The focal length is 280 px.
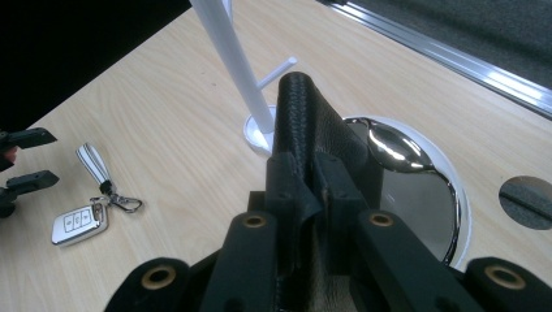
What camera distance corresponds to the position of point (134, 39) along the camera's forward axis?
63.6 centimetres

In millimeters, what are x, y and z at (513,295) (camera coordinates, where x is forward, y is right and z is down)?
(52, 44, 26)

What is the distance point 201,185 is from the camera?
13.13 inches

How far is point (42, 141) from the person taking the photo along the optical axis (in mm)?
351

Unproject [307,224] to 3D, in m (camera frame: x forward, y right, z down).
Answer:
(0.087, 0.010, 0.021)

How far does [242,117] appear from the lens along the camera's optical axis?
1.190 feet

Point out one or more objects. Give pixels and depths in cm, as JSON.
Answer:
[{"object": "bowl", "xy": [417, 189], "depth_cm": 17.5}]

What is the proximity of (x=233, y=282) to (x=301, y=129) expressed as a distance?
0.250 feet

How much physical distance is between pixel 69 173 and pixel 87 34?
35.6cm

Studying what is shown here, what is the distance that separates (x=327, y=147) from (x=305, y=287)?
6.7cm

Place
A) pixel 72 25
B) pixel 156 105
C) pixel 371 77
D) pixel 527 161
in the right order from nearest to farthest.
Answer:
pixel 527 161
pixel 371 77
pixel 156 105
pixel 72 25

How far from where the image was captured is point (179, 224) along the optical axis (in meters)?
0.32

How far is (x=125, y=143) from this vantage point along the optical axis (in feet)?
1.30

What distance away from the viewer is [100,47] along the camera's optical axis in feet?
2.01

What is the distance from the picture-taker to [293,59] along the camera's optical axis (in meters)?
0.24

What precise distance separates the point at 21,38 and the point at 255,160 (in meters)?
0.54

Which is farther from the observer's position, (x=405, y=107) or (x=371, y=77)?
(x=371, y=77)

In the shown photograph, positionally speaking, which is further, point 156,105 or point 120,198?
point 156,105
